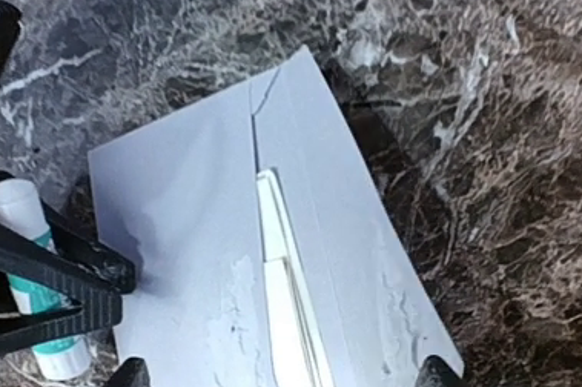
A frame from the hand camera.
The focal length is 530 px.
- If the robot picked up the glue stick located at 13,203, would it need to carry it left or right to reach the envelope located at 241,315?
= right
- To reach the envelope located at 241,315 in this image, which way should the glue stick located at 13,203 go vertically?
= down
- Someone wants to drag the teal label located at 43,298 to the envelope located at 241,315. Do they drag it right or left in the picture?
= right
- in the photo, does the glue stick located at 13,203 have to go down or up to get to the teal label located at 43,298?
= down
